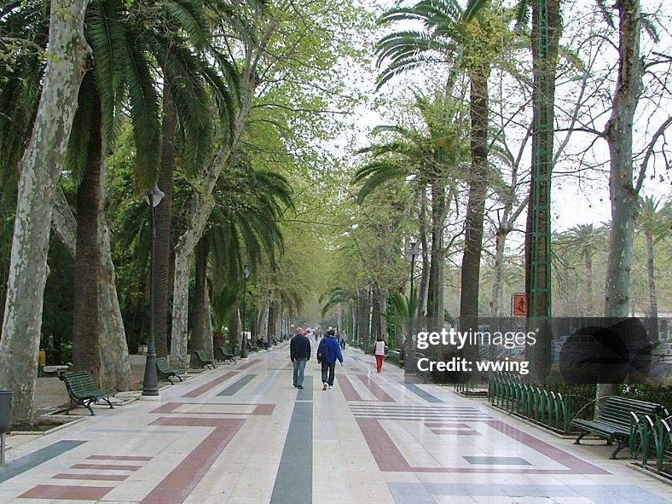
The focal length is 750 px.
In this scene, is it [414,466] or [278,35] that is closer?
[414,466]

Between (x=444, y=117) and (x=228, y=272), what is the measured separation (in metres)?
14.9

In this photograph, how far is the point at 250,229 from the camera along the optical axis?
33816 millimetres

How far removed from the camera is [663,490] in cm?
910

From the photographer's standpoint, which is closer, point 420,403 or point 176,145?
point 420,403

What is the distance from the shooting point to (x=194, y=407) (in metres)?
17.0

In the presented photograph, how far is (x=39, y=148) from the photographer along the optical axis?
12306 mm

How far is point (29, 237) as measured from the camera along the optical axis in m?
12.3

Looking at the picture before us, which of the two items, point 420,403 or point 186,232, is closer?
point 420,403

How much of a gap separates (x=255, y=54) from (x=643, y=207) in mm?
21450

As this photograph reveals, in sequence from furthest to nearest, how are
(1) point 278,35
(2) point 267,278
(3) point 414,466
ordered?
1. (2) point 267,278
2. (1) point 278,35
3. (3) point 414,466

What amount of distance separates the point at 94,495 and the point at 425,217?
24.2m

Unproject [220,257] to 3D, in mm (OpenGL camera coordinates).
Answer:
(-5256, -271, -34115)

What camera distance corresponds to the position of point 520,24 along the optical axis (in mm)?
20862

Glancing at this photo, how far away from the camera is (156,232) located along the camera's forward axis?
25.3 meters

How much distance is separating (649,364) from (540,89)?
623 cm

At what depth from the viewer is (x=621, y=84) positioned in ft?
41.3

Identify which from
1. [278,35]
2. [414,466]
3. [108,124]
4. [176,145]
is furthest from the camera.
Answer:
[176,145]

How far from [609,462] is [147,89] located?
38.6 ft

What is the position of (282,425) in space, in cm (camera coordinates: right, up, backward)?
(-100, -323, -1408)

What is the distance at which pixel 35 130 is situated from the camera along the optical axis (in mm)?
12432

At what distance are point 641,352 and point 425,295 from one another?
20.7 meters

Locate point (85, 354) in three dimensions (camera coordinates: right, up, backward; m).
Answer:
(-5.67, -2.32, -16.97)
